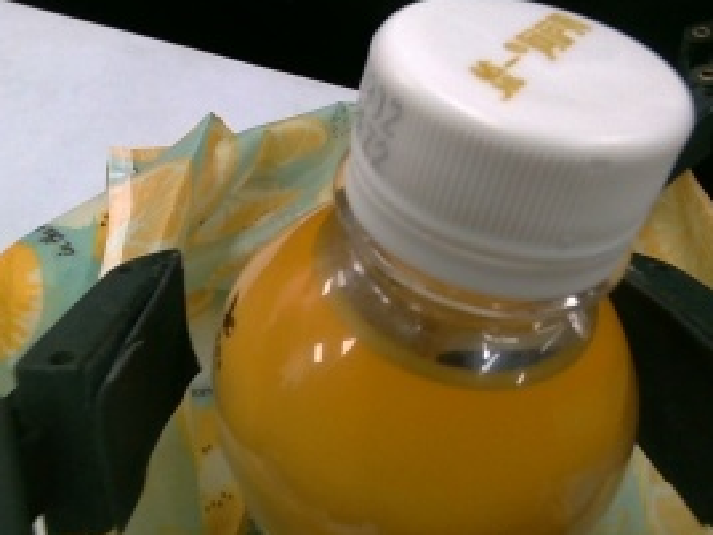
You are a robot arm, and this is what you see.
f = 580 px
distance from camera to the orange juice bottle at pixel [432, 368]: 6 cm
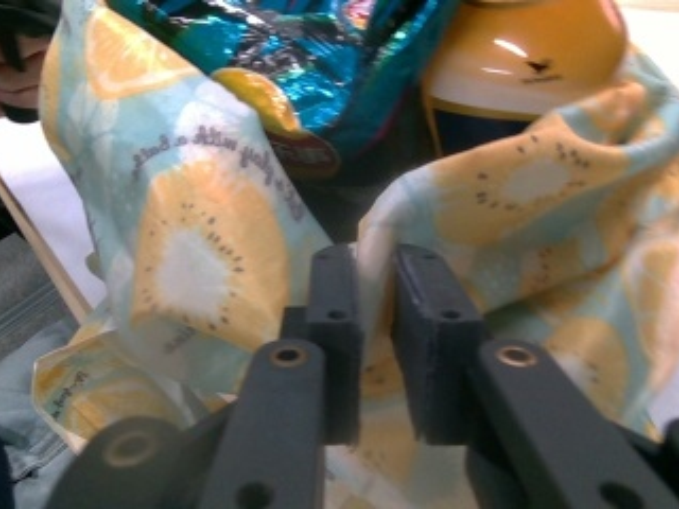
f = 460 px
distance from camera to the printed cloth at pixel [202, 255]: 10 cm
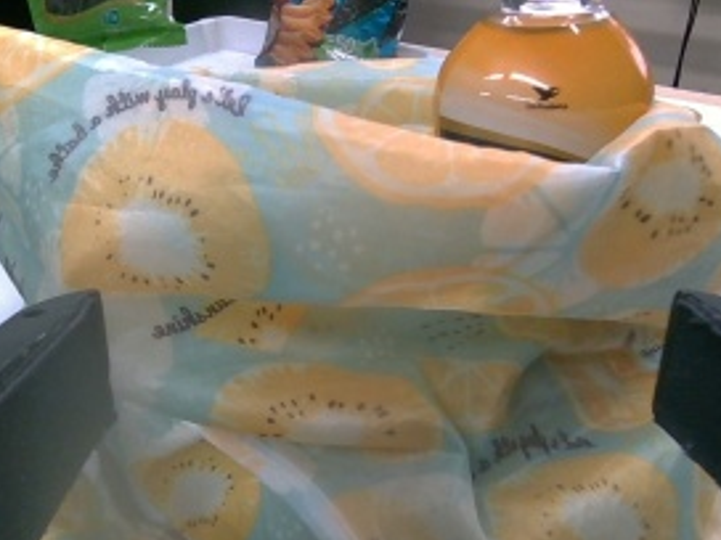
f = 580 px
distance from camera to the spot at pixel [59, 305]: 8 cm
